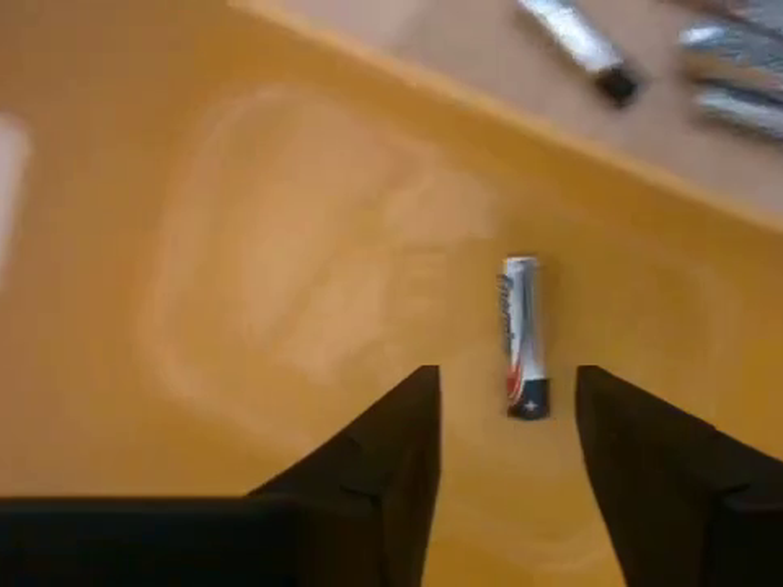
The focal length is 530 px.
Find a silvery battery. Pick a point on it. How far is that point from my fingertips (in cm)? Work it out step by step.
Where the fingertips would meet: at (508, 391), depth ≈ 11.0 cm
Silvery battery: at (736, 57), depth ≈ 14.4 cm
Forward = object depth - fingertip depth = 14.4 - 11.0 = 3.4 cm
Right of the fingertips ≈ 6.6 cm
Down from the fingertips ≈ -8.5 cm
Total distance = sqrt(forward^2 + right^2 + down^2) = sqrt(3.4^2 + 6.6^2 + (-8.5)^2) = 11.3 cm
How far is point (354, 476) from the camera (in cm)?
6.1
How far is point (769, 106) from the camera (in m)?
0.145
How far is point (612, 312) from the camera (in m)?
0.158
